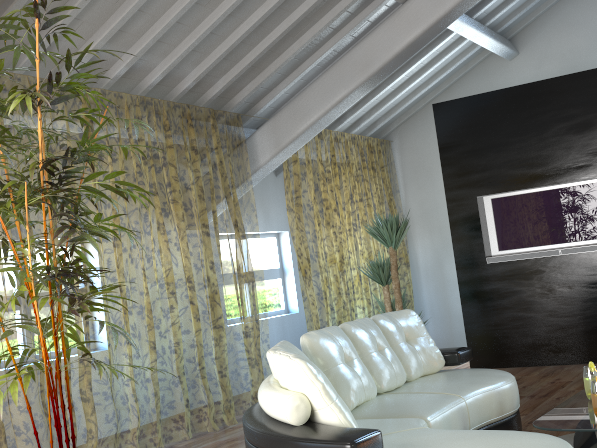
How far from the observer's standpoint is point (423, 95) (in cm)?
1050

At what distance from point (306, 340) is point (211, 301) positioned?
8.84 meters

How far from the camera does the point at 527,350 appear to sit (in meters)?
8.48

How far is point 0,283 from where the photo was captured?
9.33 metres

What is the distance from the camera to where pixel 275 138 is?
25.8ft

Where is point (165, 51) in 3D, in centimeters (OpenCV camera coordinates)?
(-98, -128, 648)

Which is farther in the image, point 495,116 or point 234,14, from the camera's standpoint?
point 495,116

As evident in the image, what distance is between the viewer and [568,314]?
8310 mm

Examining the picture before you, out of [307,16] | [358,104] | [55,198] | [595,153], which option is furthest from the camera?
[358,104]

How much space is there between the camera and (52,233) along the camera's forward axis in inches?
153

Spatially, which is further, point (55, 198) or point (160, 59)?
point (160, 59)

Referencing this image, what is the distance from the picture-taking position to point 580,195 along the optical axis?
820 centimetres

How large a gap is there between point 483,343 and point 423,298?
6.81 feet

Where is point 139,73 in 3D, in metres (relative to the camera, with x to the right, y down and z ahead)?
(-1.19, -1.13, 6.56)

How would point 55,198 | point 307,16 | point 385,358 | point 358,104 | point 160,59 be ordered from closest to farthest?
point 55,198 < point 385,358 < point 160,59 < point 307,16 < point 358,104

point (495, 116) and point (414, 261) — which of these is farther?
point (414, 261)

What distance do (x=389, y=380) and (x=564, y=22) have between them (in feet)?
20.7

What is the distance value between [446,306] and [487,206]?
7.52 ft

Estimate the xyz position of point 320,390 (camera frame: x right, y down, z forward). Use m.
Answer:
(0.08, 0.65, 3.48)

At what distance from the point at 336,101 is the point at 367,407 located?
3638 millimetres

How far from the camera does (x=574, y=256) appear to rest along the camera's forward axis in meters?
8.28

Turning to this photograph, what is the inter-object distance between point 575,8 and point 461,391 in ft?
20.8

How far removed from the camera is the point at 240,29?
22.2 feet
